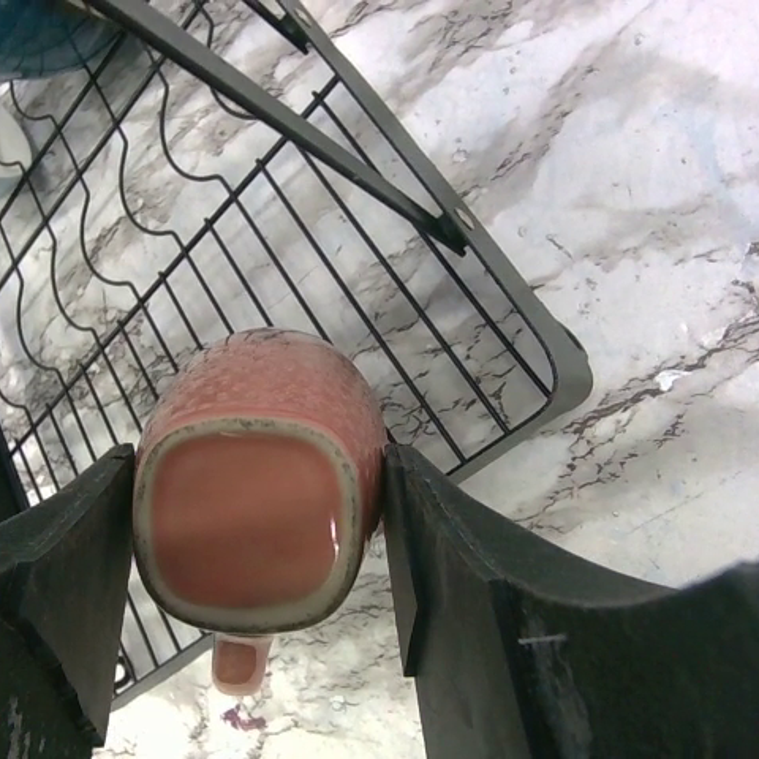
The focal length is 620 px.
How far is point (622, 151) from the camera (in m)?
0.20
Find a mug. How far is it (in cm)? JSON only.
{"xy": [263, 441], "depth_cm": 12.0}
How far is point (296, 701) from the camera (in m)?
0.27
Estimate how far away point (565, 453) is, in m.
0.21
